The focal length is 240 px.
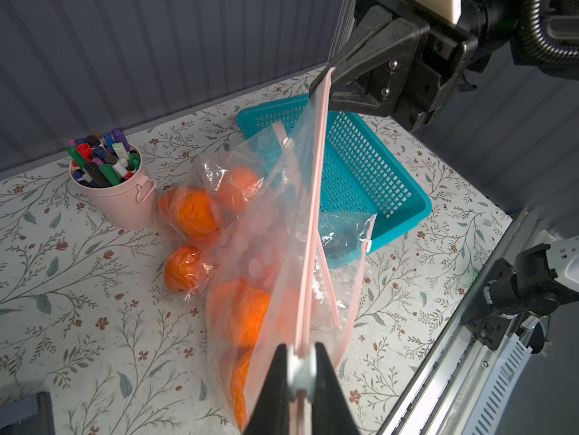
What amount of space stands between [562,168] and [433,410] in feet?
1.90

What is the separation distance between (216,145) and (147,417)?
0.47m

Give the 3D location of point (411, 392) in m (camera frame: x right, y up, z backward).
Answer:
(0.199, -0.265, -0.387)

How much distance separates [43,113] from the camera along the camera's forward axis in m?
0.47

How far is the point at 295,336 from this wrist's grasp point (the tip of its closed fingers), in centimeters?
1.2

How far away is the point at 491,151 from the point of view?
62.7cm

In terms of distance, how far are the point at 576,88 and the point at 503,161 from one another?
184 millimetres

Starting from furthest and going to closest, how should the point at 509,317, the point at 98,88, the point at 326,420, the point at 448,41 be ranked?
1. the point at 98,88
2. the point at 509,317
3. the point at 448,41
4. the point at 326,420

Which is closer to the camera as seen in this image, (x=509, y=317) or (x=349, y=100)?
(x=349, y=100)

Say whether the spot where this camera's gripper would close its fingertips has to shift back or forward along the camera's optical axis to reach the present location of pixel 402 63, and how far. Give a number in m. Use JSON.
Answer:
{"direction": "forward", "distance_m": 0.082}

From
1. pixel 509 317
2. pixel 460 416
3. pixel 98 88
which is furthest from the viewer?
pixel 98 88

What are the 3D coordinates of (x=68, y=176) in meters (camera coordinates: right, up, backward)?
(-0.420, 0.074, -0.482)

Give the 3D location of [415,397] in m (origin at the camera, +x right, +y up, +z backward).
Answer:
(0.206, -0.274, -0.391)

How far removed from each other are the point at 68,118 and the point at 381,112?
59.7 cm

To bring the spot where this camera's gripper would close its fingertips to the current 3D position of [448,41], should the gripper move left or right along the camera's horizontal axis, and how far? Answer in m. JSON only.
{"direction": "right", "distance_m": 0.107}

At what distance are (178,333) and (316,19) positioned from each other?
0.83 meters

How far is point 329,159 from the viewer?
1.990ft

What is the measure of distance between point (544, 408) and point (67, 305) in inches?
31.28

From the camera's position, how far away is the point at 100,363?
0.35m

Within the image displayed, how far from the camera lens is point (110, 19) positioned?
1.432ft

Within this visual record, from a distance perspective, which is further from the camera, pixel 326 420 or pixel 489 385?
pixel 489 385

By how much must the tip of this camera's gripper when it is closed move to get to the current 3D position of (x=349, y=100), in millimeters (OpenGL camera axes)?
(44, 138, -98)

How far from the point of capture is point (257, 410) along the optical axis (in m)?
0.07

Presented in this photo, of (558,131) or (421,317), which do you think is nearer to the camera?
(421,317)

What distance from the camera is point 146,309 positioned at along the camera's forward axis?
0.39 metres

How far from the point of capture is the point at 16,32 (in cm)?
38.1

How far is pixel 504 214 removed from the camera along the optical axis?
0.61 meters
